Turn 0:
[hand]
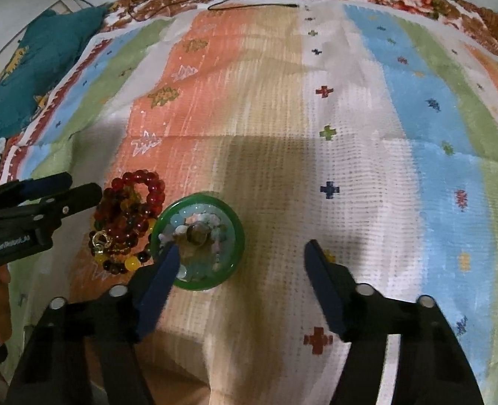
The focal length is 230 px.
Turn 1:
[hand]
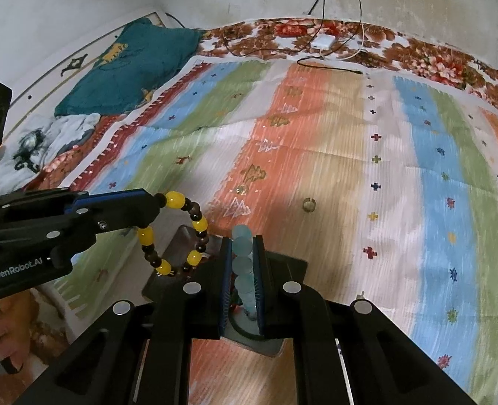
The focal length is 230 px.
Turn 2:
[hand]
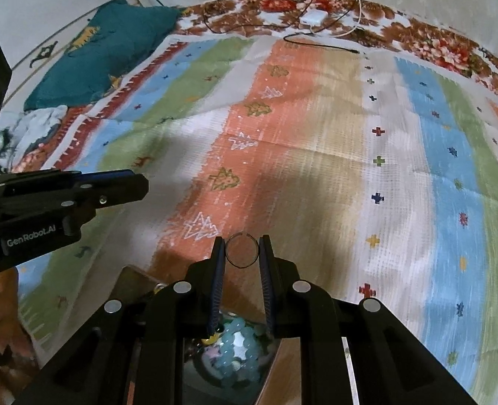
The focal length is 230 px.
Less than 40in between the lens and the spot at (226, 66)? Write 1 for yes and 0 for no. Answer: 1
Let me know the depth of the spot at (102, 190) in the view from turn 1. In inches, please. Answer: 15.4
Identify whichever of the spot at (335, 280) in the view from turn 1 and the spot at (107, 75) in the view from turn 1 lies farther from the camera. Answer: spot at (107, 75) in the view from turn 1
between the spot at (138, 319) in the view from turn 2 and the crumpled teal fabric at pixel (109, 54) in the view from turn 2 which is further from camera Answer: crumpled teal fabric at pixel (109, 54) in the view from turn 2
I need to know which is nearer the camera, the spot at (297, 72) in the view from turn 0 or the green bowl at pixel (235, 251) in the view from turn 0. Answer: green bowl at pixel (235, 251) in the view from turn 0
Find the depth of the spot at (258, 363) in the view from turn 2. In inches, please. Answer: 6.4
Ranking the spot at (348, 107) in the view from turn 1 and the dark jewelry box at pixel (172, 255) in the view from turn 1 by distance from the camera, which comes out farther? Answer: spot at (348, 107) in the view from turn 1
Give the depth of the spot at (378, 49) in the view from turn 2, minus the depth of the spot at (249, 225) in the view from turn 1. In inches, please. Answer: 5.4
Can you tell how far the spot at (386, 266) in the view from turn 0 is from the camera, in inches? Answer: 5.6
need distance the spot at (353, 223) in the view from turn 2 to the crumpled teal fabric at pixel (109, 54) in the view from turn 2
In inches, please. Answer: 28.9
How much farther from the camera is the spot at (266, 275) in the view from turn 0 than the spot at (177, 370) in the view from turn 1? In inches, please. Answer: 4.4
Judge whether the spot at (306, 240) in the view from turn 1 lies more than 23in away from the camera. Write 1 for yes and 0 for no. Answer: 0
